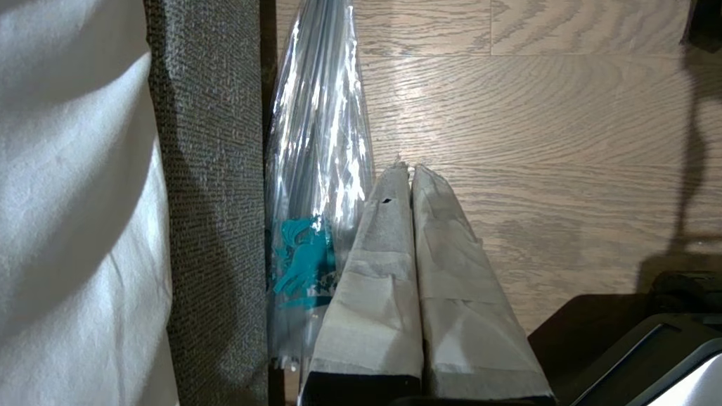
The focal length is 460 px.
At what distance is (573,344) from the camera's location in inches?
22.54

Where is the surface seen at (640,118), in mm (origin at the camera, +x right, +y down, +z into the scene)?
(336, -101, 545)

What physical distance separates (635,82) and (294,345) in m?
0.498

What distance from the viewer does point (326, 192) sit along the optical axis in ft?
1.651

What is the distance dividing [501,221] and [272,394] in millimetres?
333

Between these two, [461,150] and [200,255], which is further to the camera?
[461,150]

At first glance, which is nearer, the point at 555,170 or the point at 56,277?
the point at 56,277

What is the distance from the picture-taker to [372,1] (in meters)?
0.558

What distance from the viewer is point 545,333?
22.57 inches

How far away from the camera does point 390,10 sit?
0.558m

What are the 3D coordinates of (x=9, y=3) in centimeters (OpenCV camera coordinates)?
(-11.8, -6.7, 15.4)

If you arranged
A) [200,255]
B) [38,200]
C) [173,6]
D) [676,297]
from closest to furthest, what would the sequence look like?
[38,200] < [173,6] < [200,255] < [676,297]

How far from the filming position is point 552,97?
0.551 meters

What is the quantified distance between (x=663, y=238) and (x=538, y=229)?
5.89 inches

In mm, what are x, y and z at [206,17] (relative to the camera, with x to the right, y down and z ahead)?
(-105, -126, 313)

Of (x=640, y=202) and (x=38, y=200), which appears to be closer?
(x=38, y=200)

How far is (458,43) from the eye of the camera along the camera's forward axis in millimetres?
555

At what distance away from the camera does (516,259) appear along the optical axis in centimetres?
56.6

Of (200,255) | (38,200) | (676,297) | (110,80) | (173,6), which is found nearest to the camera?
(38,200)

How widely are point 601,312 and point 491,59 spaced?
1.114 ft

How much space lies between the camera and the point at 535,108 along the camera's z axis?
1.815 ft

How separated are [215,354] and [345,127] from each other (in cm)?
29.5

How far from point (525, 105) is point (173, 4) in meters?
0.420
